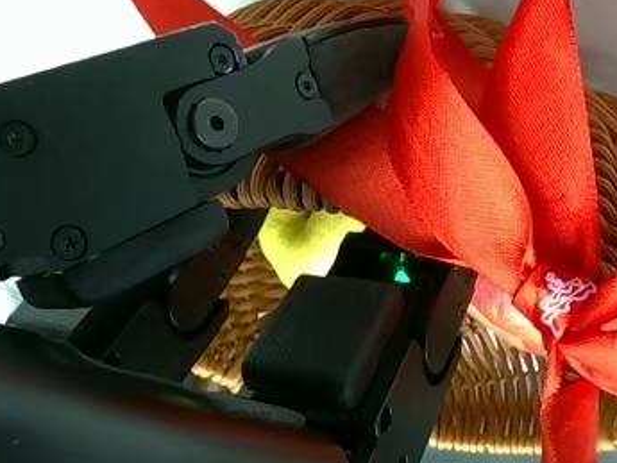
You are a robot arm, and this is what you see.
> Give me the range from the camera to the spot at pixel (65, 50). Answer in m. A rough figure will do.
0.27 m
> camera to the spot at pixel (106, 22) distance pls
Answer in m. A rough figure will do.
0.25 m
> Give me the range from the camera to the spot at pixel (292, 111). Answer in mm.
98 mm
